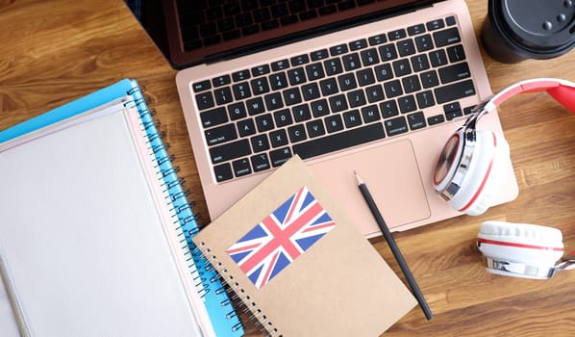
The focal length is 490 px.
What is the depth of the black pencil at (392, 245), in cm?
68.1
